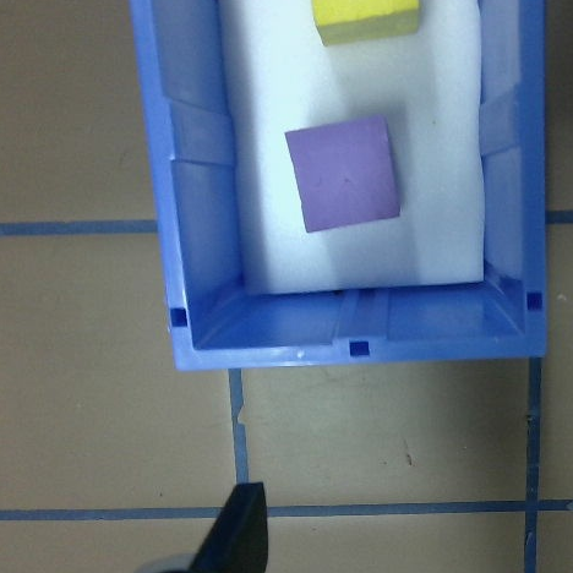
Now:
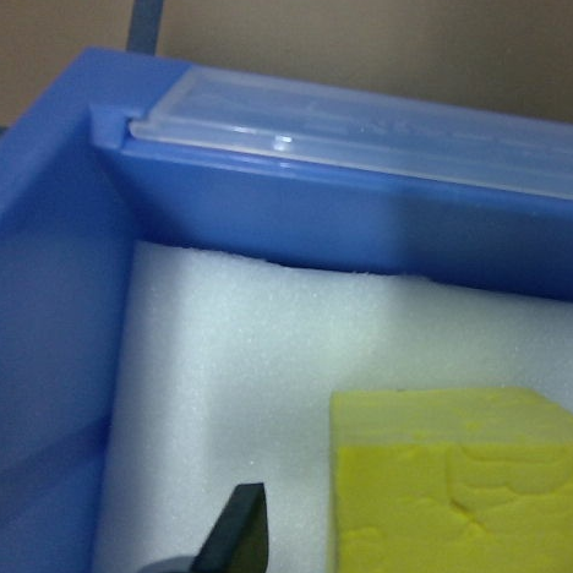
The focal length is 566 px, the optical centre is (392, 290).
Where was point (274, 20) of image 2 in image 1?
out of view
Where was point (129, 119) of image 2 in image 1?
out of view
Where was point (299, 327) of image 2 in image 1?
out of view
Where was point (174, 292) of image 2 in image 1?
out of view
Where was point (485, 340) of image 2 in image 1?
out of view
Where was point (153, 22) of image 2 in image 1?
out of view
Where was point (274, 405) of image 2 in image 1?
out of view
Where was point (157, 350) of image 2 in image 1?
out of view
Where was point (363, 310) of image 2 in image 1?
out of view
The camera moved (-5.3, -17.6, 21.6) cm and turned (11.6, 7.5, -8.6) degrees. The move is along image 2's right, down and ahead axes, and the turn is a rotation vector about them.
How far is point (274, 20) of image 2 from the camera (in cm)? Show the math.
Match in image 1: out of view, so can't triangulate
Depth ≈ 20.4 cm
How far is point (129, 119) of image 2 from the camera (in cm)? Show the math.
Match in image 1: out of view, so can't triangulate
Depth ≈ 13.6 cm
